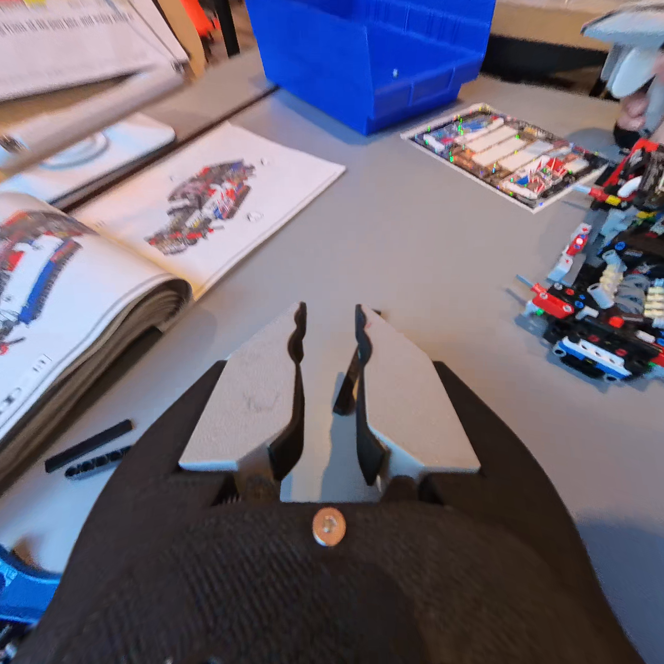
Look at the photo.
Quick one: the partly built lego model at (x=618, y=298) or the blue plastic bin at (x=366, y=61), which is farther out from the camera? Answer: blue plastic bin
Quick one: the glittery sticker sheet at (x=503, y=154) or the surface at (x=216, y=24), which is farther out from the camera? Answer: surface at (x=216, y=24)
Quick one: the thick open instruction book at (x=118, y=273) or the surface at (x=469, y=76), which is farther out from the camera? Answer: surface at (x=469, y=76)
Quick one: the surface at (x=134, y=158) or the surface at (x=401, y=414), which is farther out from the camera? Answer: surface at (x=134, y=158)
